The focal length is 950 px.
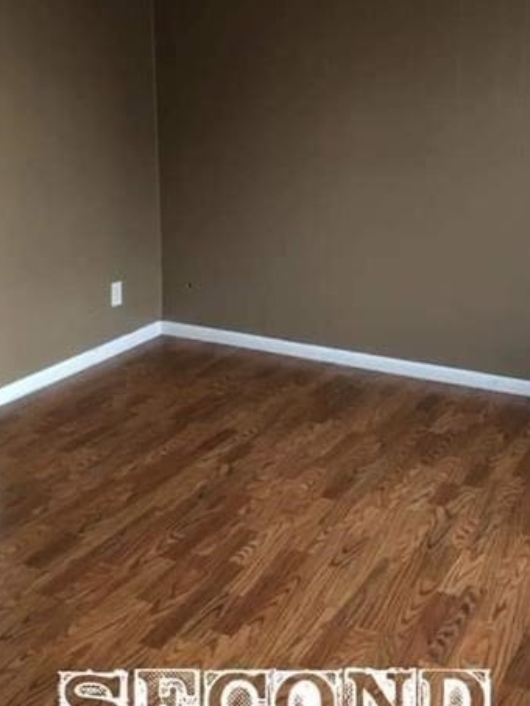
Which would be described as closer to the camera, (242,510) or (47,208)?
(242,510)

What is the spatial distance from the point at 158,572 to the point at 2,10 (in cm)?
245

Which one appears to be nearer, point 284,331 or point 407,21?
point 407,21

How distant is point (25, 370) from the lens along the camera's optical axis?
14.6 ft

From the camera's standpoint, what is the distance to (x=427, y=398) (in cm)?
443

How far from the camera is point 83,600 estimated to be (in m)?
2.84

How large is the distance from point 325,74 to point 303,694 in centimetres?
297

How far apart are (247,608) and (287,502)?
0.67 m

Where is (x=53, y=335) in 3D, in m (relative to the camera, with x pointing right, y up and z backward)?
(-1.01, 0.09, -4.59)

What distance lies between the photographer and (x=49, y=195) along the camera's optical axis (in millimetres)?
4409

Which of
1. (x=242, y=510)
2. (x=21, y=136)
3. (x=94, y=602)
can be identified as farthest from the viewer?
(x=21, y=136)

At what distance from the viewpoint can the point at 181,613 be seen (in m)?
2.78

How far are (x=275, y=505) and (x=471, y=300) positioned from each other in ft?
5.23

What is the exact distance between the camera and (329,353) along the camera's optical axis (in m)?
4.89

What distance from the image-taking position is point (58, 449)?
153 inches

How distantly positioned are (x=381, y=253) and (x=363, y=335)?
44 centimetres

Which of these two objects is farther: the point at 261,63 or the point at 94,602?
the point at 261,63

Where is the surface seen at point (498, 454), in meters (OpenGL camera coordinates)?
(0.92, -0.40, -3.82)

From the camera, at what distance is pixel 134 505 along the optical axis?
342cm

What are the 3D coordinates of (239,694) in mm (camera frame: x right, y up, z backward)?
(-63, -844, -2468)

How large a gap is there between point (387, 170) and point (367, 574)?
2141 mm

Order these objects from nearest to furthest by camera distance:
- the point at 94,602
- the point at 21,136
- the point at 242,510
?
the point at 94,602, the point at 242,510, the point at 21,136

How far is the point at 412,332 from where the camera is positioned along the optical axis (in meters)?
4.64
